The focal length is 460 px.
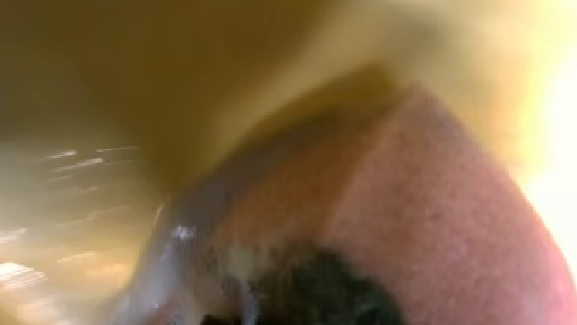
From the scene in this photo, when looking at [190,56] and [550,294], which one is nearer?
[190,56]

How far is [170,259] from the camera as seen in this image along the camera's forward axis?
0.298 feet

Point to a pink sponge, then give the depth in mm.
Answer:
[443, 249], 85 mm

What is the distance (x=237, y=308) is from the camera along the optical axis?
8.3 cm

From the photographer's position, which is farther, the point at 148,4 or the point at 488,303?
the point at 488,303

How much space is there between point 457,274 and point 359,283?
0.062 feet

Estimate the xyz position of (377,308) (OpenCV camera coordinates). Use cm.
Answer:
(1.5, 2.5, 8.1)

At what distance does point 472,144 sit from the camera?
9.2cm

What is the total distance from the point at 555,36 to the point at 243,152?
0.056 meters

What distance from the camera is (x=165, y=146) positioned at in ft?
0.274

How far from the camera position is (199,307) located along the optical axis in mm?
88

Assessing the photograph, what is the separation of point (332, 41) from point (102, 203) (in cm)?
5.2

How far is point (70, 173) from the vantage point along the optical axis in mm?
81

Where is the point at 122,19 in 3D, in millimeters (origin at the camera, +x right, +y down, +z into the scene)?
(-25, -22, 68)

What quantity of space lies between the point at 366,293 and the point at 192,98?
45mm

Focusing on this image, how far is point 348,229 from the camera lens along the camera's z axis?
3.14 inches

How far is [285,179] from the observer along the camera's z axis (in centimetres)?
8.4
